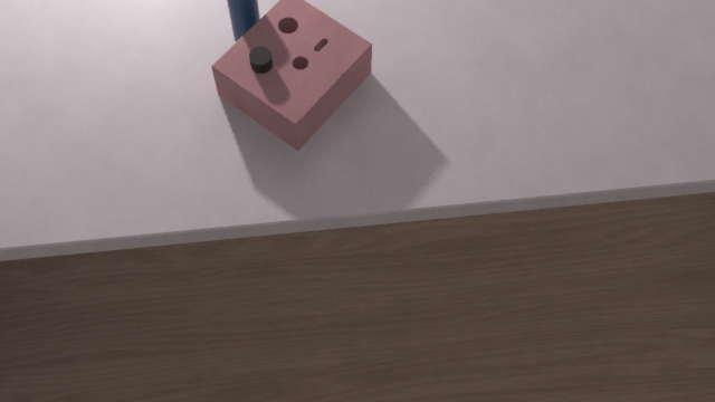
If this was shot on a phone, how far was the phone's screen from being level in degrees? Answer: 26
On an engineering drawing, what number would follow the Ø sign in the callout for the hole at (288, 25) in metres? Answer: 0.02
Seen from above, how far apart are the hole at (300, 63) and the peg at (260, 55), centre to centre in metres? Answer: 0.04
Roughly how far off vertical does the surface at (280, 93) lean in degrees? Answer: 90
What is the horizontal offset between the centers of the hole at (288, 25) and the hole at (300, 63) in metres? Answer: 0.05
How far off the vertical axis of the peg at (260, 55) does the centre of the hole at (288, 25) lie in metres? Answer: 0.06
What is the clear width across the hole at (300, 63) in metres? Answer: 0.02
